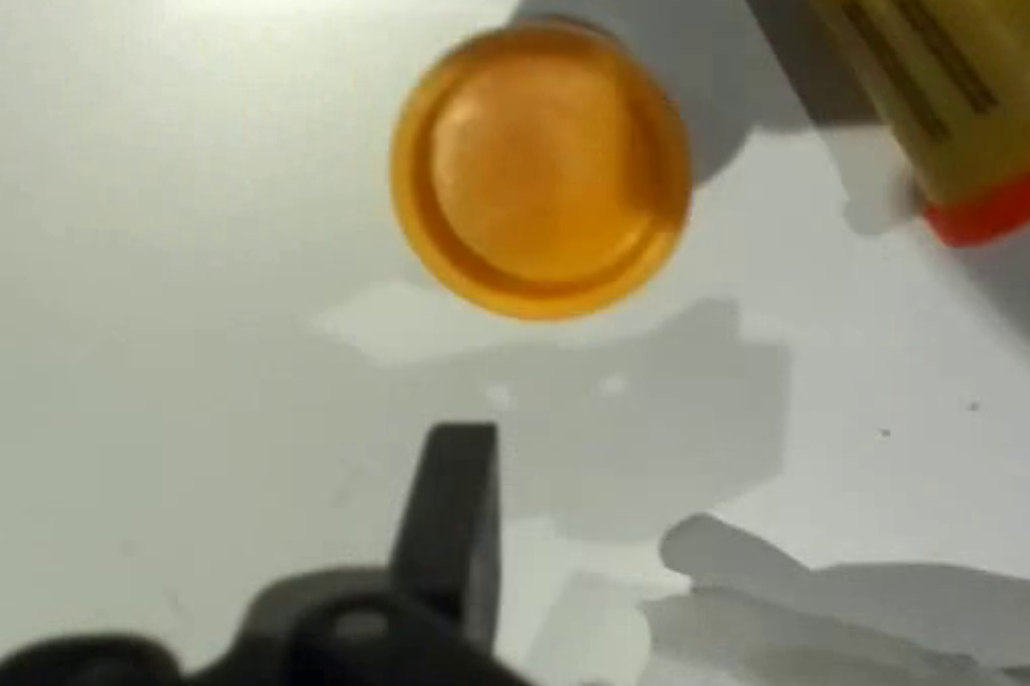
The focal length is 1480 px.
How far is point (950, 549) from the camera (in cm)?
33.4
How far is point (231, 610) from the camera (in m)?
0.343
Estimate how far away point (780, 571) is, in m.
0.337
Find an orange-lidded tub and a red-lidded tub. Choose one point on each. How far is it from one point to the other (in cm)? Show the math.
Orange-lidded tub: at (539, 168), depth ~ 24.8 cm
Red-lidded tub: at (990, 61), depth ~ 25.2 cm
Offset across the image ~ 7.8 cm
Depth offset = 25.2 - 24.8 = 0.4 cm
Straight-line distance = sqrt(offset across the image**2 + depth offset**2) = sqrt(7.8**2 + 0.4**2) = 7.8 cm
